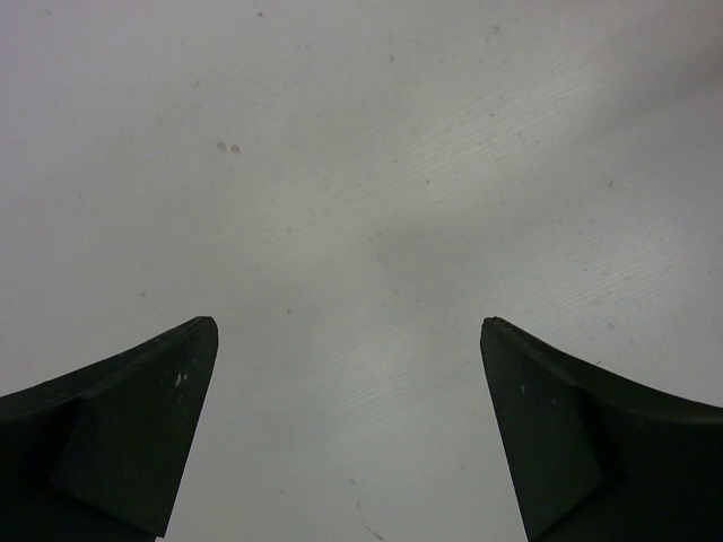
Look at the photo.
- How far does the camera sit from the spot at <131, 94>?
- Roughly 33.6 centimetres.
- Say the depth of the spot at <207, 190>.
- Roughly 34.2 centimetres.
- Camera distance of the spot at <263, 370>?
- Roughly 36.2 centimetres.
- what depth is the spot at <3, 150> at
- Roughly 35.3 centimetres.
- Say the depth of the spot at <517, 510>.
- Roughly 35.9 centimetres.
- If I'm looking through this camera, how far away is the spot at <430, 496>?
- Roughly 36.5 centimetres.
